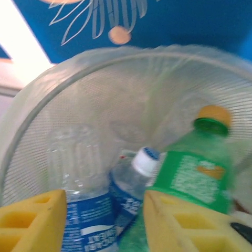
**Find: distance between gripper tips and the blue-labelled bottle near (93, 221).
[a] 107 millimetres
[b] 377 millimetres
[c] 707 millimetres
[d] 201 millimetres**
a

